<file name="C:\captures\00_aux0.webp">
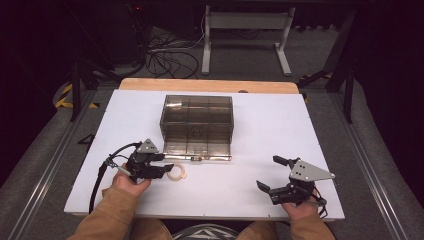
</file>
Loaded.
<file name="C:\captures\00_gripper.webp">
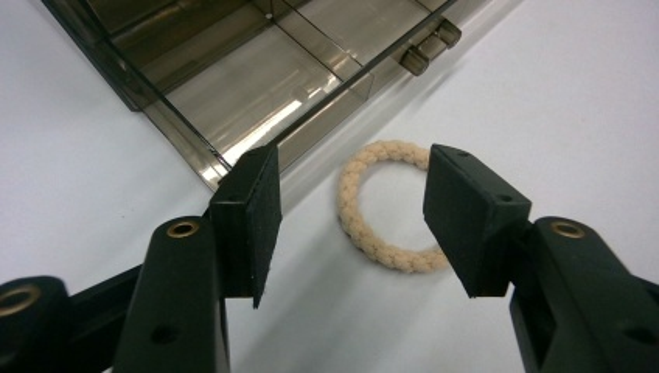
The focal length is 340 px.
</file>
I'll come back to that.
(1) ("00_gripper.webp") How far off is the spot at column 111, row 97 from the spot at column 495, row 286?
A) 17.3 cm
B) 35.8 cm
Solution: A
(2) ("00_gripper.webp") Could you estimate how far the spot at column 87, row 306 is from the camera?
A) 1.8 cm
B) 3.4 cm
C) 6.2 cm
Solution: C
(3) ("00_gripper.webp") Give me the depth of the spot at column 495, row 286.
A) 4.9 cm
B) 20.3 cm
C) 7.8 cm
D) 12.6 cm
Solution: C
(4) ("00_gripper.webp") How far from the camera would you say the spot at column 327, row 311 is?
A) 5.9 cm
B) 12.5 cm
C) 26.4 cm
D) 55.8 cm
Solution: B
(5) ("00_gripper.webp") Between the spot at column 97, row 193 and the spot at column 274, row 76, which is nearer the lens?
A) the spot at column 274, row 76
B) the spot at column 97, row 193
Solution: B
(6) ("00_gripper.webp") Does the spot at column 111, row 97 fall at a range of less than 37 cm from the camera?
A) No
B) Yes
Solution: B
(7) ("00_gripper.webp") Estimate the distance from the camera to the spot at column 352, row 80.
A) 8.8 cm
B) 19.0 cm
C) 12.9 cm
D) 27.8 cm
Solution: C
